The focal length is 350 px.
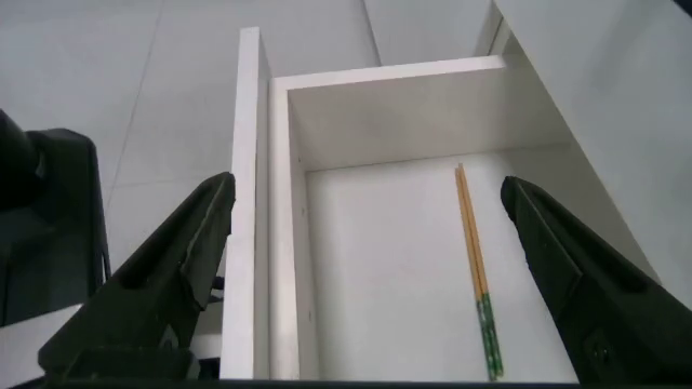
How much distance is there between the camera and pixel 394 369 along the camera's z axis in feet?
1.045

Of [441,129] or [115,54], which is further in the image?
[115,54]

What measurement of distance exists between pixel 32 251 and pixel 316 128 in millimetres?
269

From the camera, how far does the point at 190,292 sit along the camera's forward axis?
8.8 centimetres

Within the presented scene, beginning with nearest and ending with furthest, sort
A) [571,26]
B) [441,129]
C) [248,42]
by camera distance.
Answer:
1. [571,26]
2. [248,42]
3. [441,129]

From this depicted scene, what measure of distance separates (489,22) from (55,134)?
17.68 inches

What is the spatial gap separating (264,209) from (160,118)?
3.087 ft

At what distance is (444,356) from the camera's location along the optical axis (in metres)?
0.322

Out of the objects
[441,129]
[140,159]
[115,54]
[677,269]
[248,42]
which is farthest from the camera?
[115,54]

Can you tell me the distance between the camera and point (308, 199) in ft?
1.365

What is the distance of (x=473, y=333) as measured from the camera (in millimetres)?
331

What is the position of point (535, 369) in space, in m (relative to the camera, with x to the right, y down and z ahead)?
(0.171, 0.157, 0.311)

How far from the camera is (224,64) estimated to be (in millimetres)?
1124

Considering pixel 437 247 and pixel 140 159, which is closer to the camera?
pixel 437 247

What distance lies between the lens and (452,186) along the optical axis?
415 millimetres

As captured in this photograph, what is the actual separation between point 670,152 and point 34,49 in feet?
5.704

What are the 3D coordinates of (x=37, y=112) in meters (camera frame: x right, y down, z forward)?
(-0.950, -0.250, 1.093)

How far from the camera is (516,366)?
313 mm

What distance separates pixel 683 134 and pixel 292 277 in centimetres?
22.5

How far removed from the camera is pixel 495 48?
338mm

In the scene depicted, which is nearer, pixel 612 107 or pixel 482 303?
pixel 612 107

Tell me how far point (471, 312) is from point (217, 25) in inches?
50.19

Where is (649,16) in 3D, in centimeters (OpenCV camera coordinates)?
(14.9, -8.6, 17.1)
